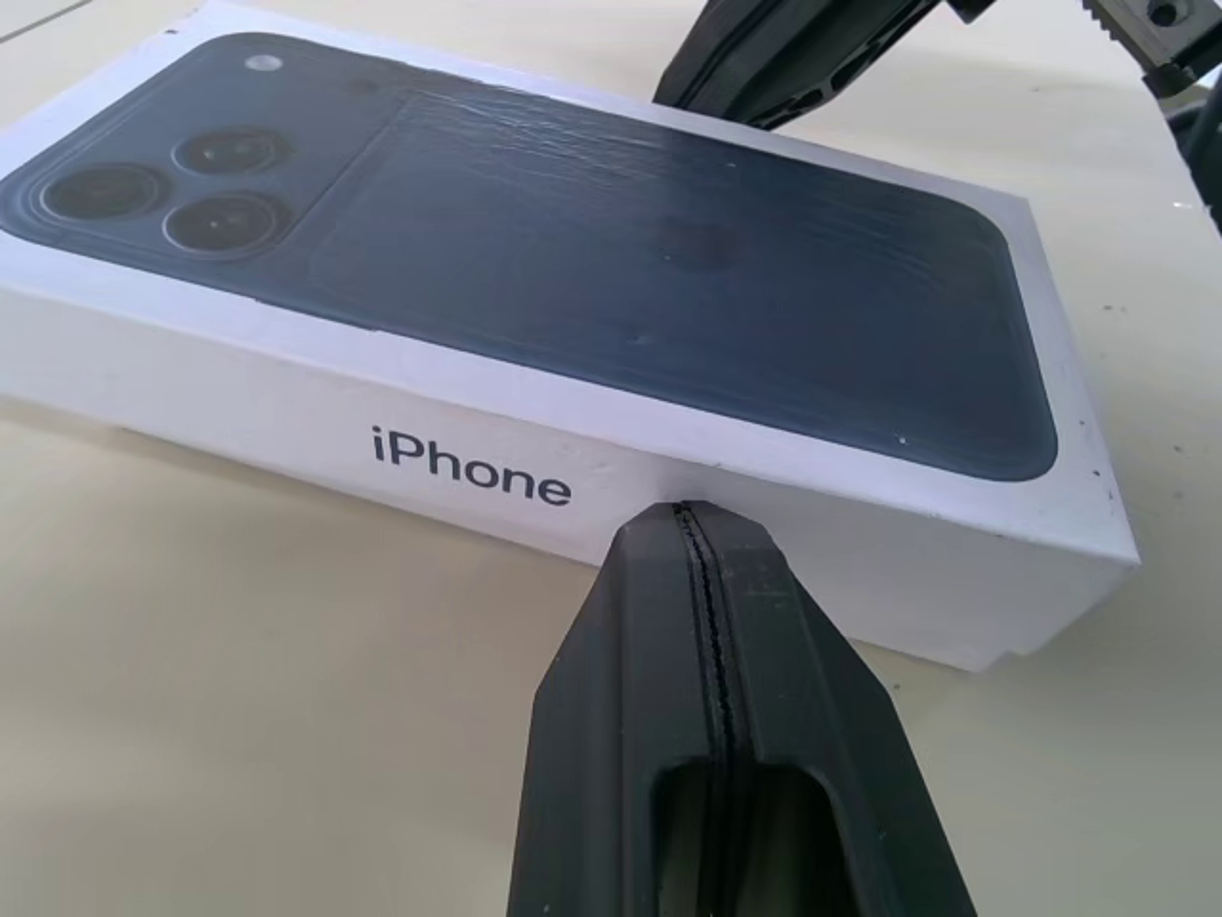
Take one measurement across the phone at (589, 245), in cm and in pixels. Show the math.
True size ≈ 15.7 cm
Endpoints: (86, 124), (1034, 353)
Size in pixels = sqrt((1034 - 86)^2 + (353 - 124)^2) = 975 px
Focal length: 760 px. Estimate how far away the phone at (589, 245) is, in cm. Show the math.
Distance from the camera = focal length * true size / size in pixels = 760 * 15.7 / 975 = 12.2 cm
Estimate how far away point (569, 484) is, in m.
0.101
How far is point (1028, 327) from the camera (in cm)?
12.3
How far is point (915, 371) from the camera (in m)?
0.109
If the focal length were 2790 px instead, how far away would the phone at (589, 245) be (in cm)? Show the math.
Distance from the camera = focal length * true size / size in pixels = 2790 * 15.7 / 975 = 44.9 cm
